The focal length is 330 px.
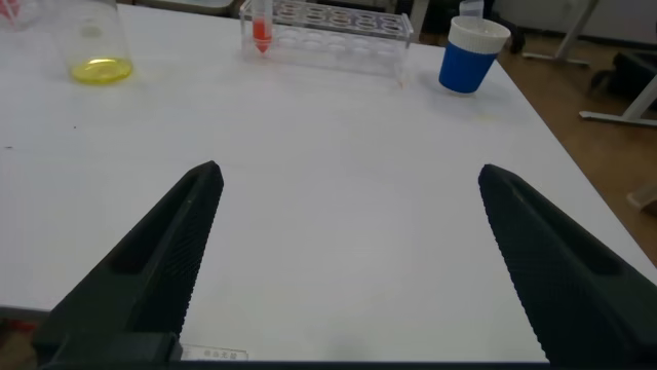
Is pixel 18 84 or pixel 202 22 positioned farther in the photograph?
pixel 202 22

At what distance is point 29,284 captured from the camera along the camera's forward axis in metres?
0.224

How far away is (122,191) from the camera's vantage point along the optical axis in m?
0.293

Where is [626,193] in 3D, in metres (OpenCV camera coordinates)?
(1.423, 0.025, 1.558)

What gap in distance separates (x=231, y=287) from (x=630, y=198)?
1.948 meters

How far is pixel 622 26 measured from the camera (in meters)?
3.227

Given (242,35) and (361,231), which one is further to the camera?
(242,35)

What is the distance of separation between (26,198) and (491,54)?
1.732 feet

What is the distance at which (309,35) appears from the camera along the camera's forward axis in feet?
1.659

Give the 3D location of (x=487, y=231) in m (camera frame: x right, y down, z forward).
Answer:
(0.147, 0.039, 0.303)

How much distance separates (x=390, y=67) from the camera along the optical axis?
51.4 centimetres

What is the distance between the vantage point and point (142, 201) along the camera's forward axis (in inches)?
11.28

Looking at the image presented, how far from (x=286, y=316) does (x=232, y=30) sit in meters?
0.524

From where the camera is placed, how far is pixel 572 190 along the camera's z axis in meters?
0.356

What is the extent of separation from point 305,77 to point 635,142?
92.46 inches

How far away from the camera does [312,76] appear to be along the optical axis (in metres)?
0.486

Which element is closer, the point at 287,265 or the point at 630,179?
the point at 287,265

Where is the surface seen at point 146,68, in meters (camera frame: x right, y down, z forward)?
(-0.246, -0.165, 0.454)

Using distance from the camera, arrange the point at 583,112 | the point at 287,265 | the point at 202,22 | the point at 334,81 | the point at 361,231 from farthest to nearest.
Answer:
the point at 583,112 > the point at 202,22 > the point at 334,81 > the point at 361,231 > the point at 287,265

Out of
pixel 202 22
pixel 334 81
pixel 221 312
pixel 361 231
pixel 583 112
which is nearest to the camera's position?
pixel 221 312

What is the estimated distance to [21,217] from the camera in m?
0.261

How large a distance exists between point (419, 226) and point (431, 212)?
0.080 ft

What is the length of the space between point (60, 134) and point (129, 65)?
0.464 ft
